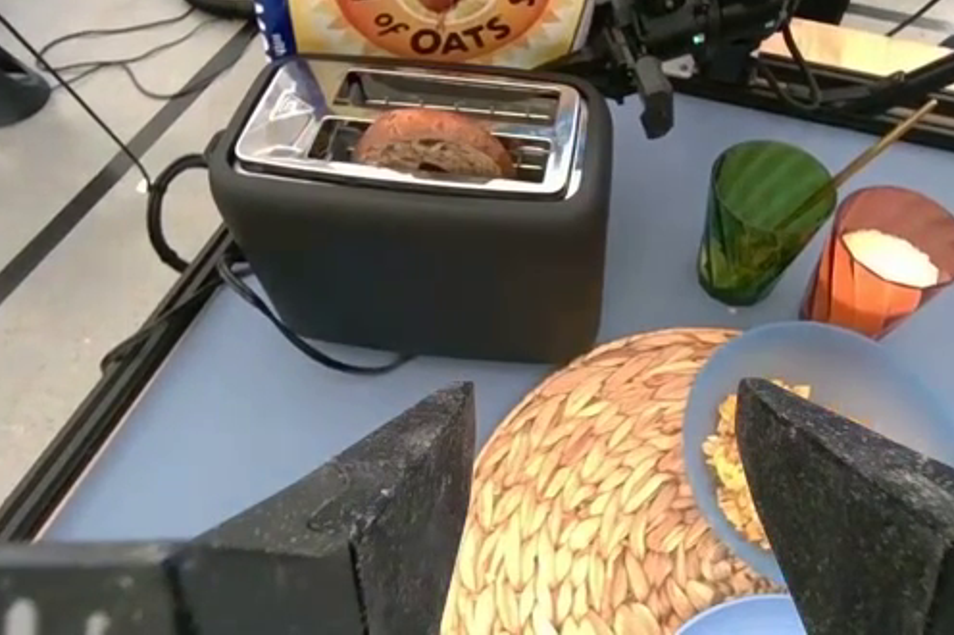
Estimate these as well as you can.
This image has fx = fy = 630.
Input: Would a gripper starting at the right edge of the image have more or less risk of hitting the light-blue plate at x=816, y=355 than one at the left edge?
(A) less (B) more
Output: B
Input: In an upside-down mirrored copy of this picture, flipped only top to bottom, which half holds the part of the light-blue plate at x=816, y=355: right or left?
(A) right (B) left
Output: A
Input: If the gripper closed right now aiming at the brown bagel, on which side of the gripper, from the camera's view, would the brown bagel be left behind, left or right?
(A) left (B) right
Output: A
